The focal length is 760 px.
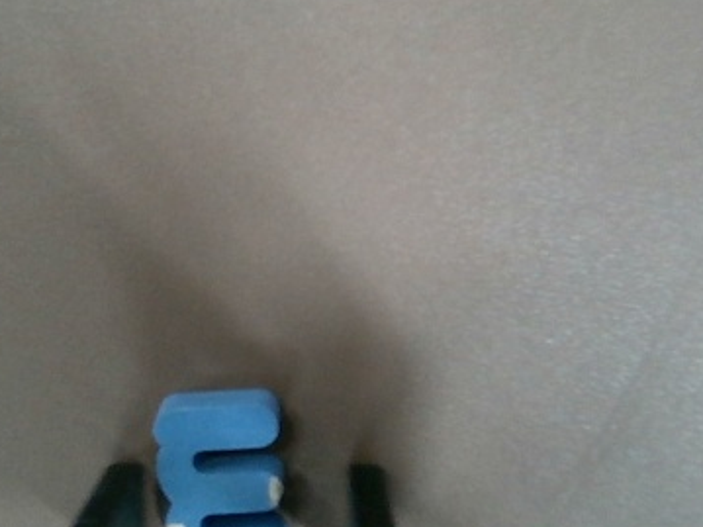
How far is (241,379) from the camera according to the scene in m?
0.149

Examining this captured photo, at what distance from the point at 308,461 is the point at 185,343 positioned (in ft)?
0.115

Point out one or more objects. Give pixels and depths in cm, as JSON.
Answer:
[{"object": "blue letter", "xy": [222, 482], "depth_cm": 14.5}]

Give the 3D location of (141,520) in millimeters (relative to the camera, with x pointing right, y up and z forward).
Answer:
(-44, -54, 156)

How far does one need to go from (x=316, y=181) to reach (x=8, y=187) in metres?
0.057

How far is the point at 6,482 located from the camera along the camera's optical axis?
151 mm

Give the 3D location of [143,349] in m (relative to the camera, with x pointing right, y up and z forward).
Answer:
(-0.041, -0.017, 0.146)

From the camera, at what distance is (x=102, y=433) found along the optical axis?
150 millimetres

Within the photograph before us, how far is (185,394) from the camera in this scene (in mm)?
148

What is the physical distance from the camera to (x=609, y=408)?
0.156m

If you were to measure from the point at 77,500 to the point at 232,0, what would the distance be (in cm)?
10.4

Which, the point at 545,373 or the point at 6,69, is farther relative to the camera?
the point at 545,373

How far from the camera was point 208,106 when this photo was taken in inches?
5.35

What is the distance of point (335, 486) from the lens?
0.156 m

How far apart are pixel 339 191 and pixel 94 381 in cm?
6.1

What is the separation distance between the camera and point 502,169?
14.3cm

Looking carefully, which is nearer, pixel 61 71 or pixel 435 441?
pixel 61 71
